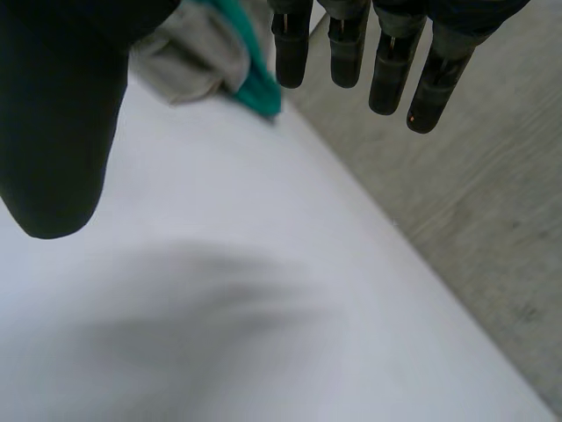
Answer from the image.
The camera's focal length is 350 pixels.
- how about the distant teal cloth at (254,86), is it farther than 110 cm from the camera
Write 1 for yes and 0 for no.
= 0
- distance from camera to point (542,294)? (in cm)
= 52
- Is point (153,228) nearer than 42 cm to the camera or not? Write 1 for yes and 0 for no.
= 1
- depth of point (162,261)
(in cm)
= 22
